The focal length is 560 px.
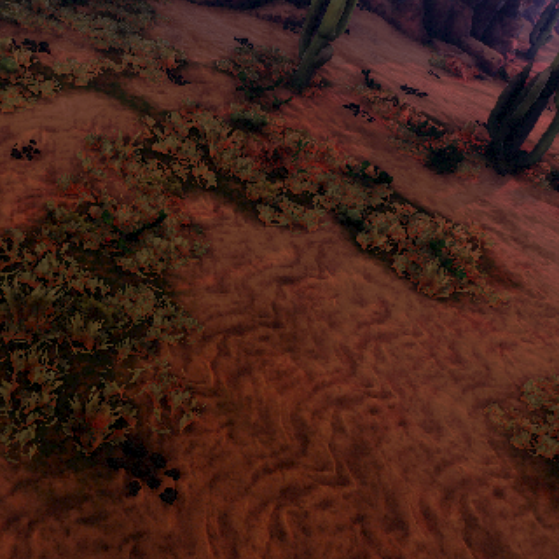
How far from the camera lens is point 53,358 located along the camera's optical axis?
4953mm

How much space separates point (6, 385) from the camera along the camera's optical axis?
14.7ft

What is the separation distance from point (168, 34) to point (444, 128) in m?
7.31

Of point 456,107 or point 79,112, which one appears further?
point 456,107

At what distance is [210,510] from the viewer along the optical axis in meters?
4.42

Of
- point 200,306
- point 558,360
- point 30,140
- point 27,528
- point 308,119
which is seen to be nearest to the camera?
point 27,528

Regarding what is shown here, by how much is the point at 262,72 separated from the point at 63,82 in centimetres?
548

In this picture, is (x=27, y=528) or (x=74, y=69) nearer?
(x=27, y=528)

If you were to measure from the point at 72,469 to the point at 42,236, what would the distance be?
116 inches

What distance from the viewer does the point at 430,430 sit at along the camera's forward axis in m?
6.16

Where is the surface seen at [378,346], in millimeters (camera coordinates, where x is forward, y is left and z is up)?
(6946, -1145, -822)

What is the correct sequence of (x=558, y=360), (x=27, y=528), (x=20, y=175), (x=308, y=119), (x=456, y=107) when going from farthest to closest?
(x=456, y=107) > (x=308, y=119) > (x=558, y=360) > (x=20, y=175) > (x=27, y=528)

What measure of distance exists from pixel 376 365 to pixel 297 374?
111 cm

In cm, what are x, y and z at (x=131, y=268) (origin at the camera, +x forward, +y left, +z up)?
(631, 173, 13)

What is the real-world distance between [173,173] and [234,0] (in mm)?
10864

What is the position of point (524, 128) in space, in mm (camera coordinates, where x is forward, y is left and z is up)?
(14062, -5628, 3520)

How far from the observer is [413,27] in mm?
22345

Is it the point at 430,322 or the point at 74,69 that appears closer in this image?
the point at 430,322

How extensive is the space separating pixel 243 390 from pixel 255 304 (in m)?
1.38

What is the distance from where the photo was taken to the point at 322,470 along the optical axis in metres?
5.18

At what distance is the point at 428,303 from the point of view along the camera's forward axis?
8.12m

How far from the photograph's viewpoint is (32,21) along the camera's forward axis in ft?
35.7

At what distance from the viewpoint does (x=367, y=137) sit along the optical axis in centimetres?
1263
